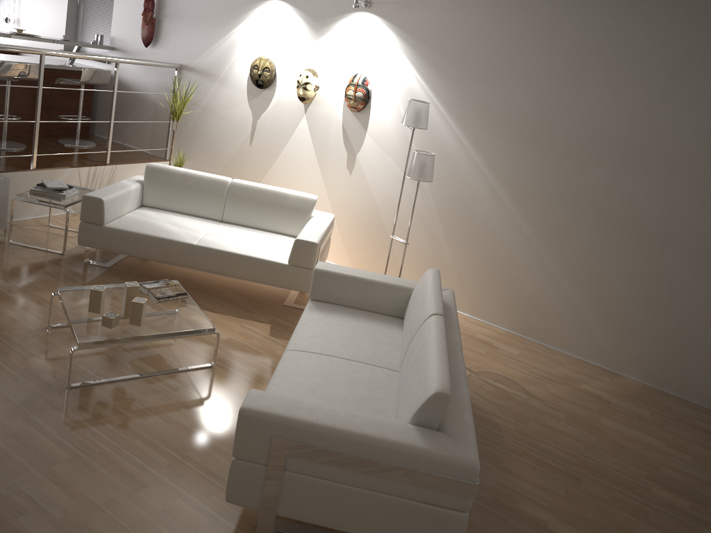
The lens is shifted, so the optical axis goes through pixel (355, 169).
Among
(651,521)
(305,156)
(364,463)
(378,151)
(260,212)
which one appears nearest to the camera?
(364,463)

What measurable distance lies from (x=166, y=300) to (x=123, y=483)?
1.24 meters

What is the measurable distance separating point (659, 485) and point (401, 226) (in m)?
2.65

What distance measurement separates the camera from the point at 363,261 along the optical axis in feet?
17.9

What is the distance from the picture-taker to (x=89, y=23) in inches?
291

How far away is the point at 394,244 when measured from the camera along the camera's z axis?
5.30m

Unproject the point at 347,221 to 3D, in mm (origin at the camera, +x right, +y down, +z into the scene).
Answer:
(-73, 471, 5523)

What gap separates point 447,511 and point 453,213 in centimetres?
298

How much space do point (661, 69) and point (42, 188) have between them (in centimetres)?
466

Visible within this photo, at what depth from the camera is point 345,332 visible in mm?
3374

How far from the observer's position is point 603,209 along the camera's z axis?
4.40 metres

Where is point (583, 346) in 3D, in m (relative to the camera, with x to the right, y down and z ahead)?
(1.70, 1.32, 4.54)

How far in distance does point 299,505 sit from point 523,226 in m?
2.99

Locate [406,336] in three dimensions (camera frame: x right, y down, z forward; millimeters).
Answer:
(270, 889, 3221)

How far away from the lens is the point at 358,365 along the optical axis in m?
3.05

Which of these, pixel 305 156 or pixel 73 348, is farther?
pixel 305 156

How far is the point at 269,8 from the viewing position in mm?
5815

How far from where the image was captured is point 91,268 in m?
4.59

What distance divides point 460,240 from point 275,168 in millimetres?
1968

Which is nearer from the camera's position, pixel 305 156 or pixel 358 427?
pixel 358 427

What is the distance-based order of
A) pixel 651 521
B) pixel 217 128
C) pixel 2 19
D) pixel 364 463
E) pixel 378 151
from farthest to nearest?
pixel 2 19, pixel 217 128, pixel 378 151, pixel 651 521, pixel 364 463

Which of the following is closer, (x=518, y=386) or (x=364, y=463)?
(x=364, y=463)

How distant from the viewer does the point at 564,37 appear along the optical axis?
14.6 ft
